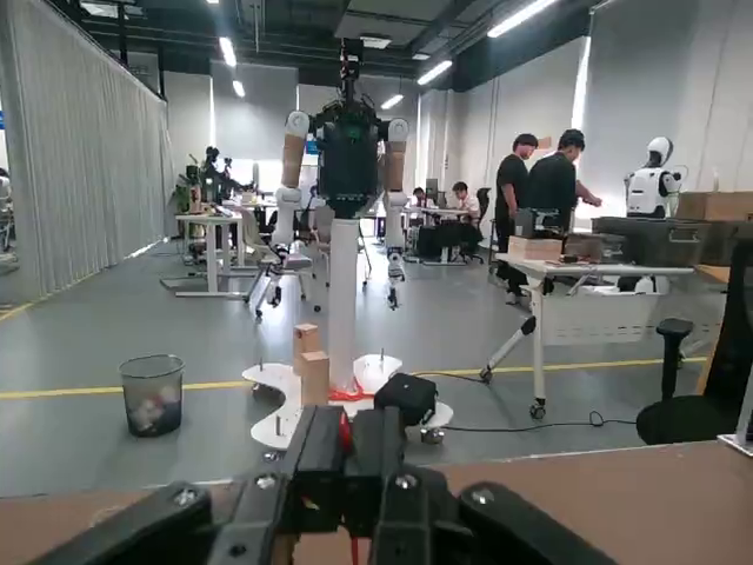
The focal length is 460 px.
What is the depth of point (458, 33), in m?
6.62
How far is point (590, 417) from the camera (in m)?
2.24
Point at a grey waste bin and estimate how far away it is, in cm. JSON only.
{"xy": [153, 379], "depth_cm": 187.1}
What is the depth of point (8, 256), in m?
5.42
